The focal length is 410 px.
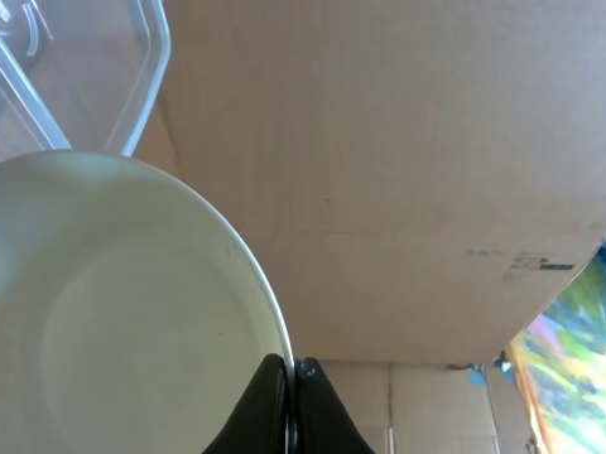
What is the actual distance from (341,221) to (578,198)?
402 mm

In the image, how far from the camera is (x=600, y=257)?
1720mm

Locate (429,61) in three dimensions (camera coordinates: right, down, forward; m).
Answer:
(0.160, -0.210, 0.521)

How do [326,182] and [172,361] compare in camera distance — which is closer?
[172,361]

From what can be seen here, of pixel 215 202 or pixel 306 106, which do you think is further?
pixel 215 202

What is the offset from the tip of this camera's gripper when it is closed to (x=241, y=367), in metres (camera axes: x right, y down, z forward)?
(-0.016, 0.013, 0.040)

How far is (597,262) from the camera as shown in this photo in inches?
66.92

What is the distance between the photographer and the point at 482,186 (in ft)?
2.257

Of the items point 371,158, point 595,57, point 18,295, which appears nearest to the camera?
point 18,295

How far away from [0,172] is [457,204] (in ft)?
2.325

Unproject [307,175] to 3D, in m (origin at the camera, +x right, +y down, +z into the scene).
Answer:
(0.007, -0.085, 0.683)

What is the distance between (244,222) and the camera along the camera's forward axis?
79.0cm

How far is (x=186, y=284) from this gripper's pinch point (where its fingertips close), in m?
0.056

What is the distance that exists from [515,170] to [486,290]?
1.277ft

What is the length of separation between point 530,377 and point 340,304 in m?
0.806

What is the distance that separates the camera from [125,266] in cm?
13.7

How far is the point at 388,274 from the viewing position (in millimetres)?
910

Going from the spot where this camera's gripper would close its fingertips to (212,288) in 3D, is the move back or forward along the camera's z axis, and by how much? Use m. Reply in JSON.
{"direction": "forward", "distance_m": 0.040}

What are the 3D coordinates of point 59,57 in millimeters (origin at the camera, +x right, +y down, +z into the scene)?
(-211, -147, 346)

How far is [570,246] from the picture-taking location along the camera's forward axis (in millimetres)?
807

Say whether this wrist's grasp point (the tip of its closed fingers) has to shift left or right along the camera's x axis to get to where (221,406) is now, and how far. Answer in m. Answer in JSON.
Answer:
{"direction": "left", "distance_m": 0.023}

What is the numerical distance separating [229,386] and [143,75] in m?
0.268

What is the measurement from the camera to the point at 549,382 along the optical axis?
136.8 centimetres

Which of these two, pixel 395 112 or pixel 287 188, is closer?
pixel 395 112

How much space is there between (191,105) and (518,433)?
4.399 ft

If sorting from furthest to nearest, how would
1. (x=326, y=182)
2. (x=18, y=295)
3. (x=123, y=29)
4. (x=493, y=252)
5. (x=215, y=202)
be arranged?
1. (x=493, y=252)
2. (x=215, y=202)
3. (x=326, y=182)
4. (x=123, y=29)
5. (x=18, y=295)

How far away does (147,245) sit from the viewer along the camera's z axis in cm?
13.5
